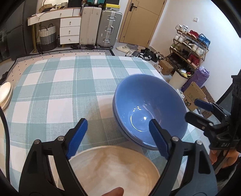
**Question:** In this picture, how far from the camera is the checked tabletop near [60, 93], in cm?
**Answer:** Depth: 28.9 cm.

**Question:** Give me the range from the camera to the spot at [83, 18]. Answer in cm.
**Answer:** Around 125.7 cm.

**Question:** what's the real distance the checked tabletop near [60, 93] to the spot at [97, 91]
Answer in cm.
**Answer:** Best guess: 14.0 cm.

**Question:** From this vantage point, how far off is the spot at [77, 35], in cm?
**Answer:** Maybe 152.0 cm.

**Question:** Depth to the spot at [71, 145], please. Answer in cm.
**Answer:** Roughly 6.4 cm.

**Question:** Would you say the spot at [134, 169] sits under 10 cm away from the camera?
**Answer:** No

